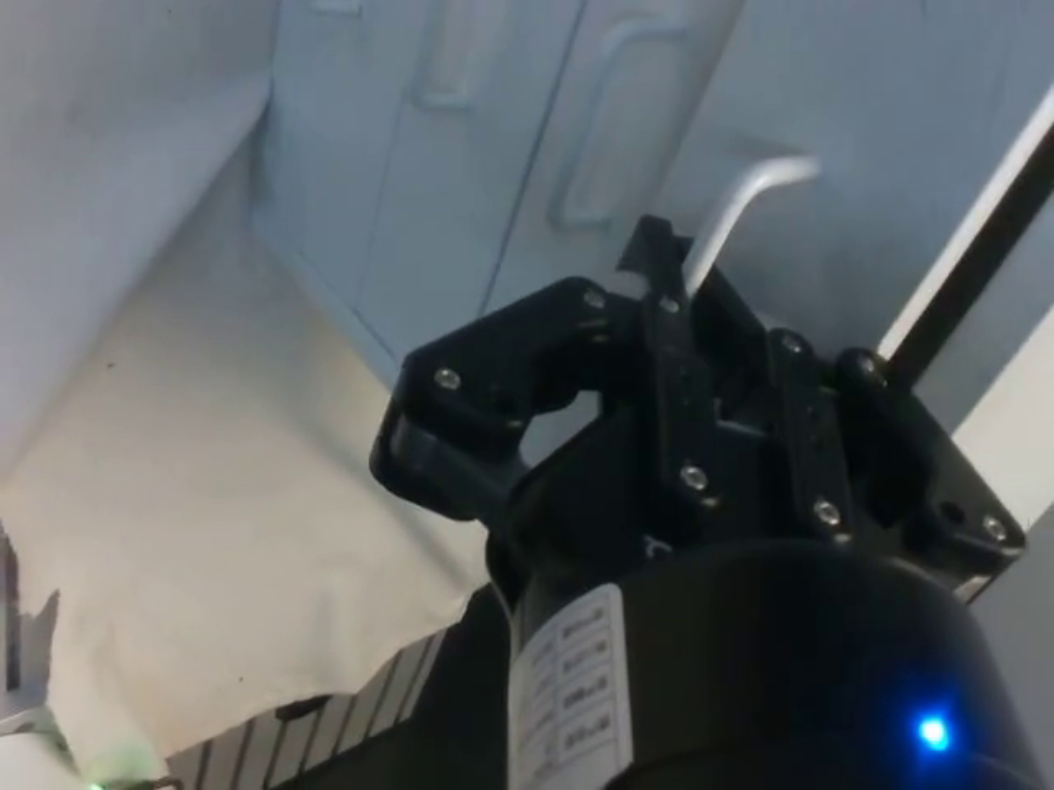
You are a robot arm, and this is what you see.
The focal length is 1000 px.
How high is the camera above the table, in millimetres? 392 mm
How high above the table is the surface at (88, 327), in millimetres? 19 mm
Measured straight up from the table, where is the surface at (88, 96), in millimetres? 0 mm
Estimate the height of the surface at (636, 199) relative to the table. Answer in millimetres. 216 mm
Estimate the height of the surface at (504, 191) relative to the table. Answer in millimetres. 161 mm
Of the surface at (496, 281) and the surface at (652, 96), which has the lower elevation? the surface at (496, 281)
